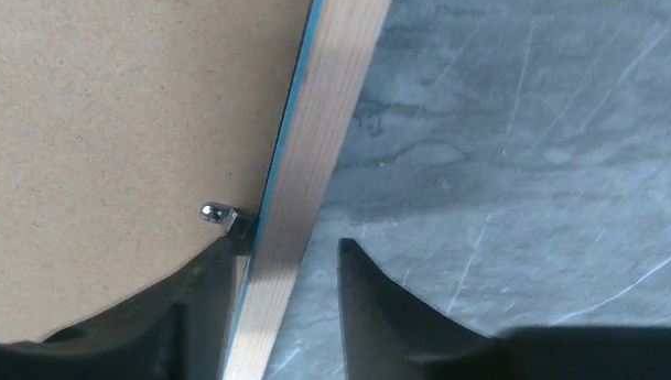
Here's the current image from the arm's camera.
Q1. Checking: how far is the spot at (553, 14) from my camera right now?
(1) 13 cm (2) 6 cm (3) 4 cm (4) 9 cm
A1. 1

Q2. In this image, is the spot at (2, 102) over 20 cm away from the camera?
(1) Yes (2) No
A2. 2

Q3. Guess how far the spot at (348, 29) is from the lens.
(1) 2 cm (2) 11 cm (3) 3 cm (4) 6 cm
A3. 2

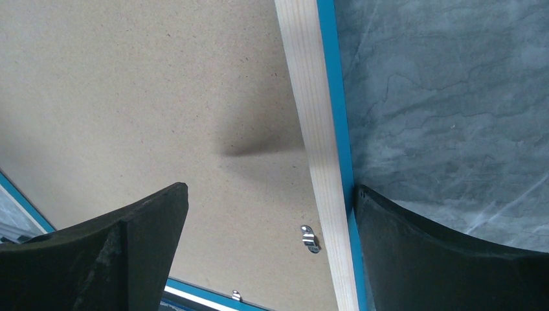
Q4. Checking: how far is the spot at (495, 23) from my camera right now?
(1) 14 cm (2) 22 cm (3) 9 cm
A4. 3

Q5. In this image, is the spot at (264, 62) over 20 cm away from the camera?
(1) No (2) Yes
A5. 1

Q6. Guess how far the spot at (318, 186) is from the lens.
(1) 14 cm (2) 20 cm
A6. 1

